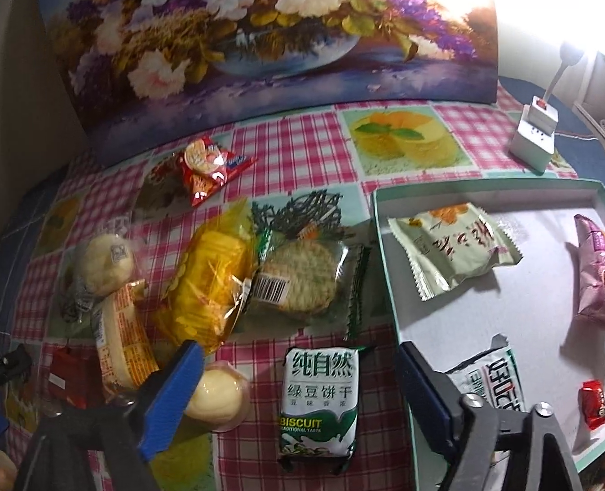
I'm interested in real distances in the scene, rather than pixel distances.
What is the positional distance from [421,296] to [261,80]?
0.29 m

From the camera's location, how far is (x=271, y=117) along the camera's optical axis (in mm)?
314

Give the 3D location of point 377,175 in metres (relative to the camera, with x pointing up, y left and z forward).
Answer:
(0.063, -0.067, 0.236)

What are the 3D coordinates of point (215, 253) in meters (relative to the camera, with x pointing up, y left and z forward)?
(-0.004, 0.053, 0.163)

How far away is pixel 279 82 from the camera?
0.29m

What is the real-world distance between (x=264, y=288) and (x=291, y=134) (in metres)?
0.19

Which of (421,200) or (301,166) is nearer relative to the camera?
(421,200)

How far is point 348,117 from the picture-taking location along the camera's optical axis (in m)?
0.29

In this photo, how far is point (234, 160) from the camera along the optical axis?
0.25m

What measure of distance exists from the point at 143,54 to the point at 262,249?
11.79 inches

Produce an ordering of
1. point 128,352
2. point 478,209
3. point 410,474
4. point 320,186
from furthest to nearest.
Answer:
point 320,186 > point 478,209 > point 128,352 > point 410,474

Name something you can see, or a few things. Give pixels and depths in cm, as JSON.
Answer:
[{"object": "teal-rimmed tray", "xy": [448, 321], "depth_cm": 15.9}, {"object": "green biscuit pack", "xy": [319, 404], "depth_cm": 12.7}]

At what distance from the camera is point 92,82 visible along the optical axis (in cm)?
24.6

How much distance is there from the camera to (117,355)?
0.473 feet

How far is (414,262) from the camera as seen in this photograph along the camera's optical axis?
0.17 m

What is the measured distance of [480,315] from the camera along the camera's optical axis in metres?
0.15

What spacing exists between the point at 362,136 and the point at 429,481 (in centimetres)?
29.7
